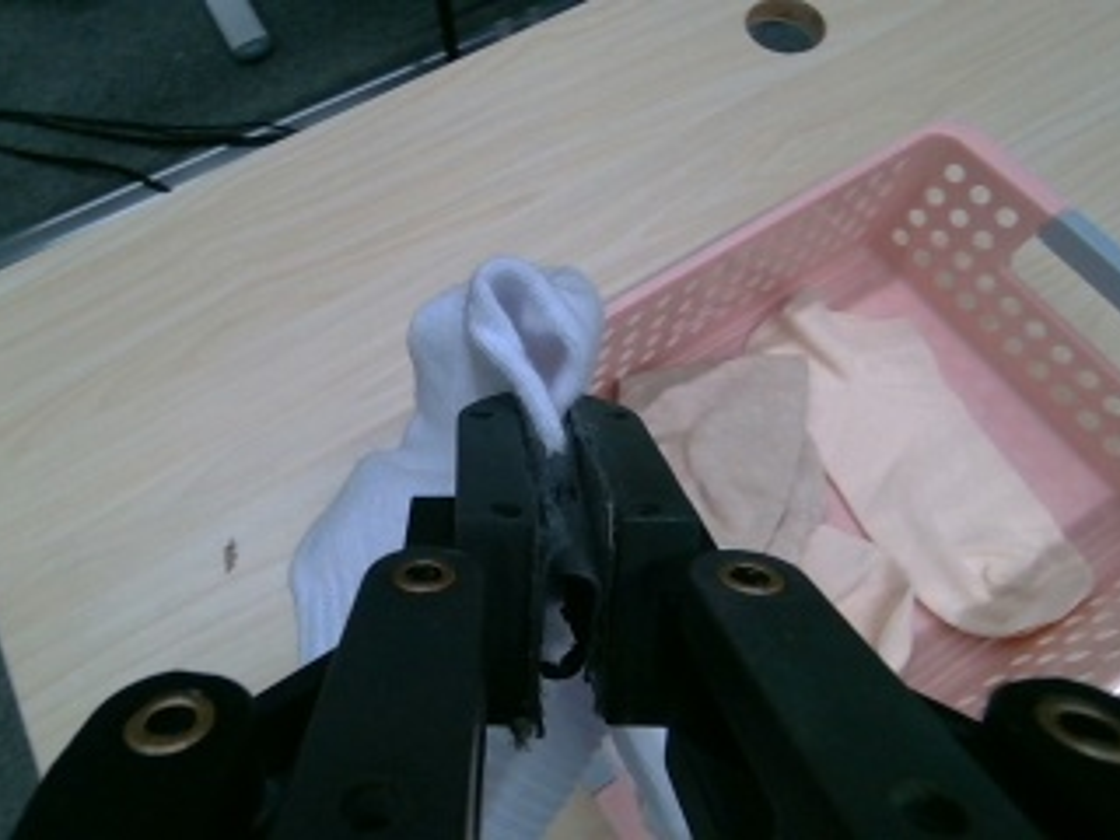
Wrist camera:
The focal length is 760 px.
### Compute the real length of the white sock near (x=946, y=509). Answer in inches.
6.9

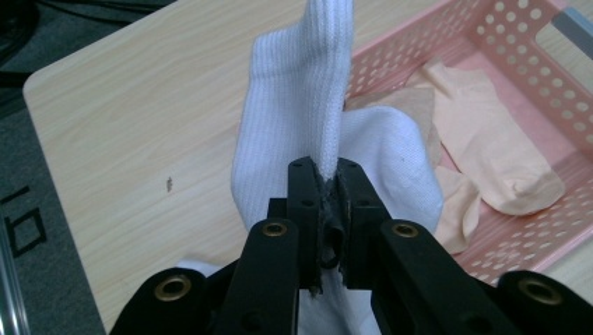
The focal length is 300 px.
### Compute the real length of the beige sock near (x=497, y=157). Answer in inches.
7.0

